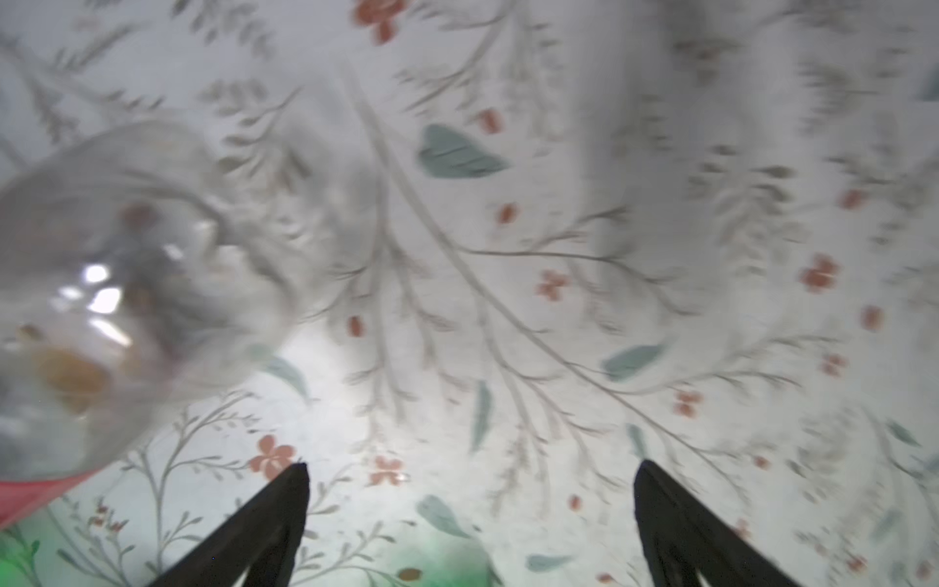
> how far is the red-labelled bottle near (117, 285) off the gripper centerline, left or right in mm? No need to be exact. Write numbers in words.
Left one hundred twenty-one millimetres
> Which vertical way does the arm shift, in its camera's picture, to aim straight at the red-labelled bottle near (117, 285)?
Up
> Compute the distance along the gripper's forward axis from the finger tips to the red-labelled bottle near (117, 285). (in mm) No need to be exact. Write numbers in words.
Forty millimetres
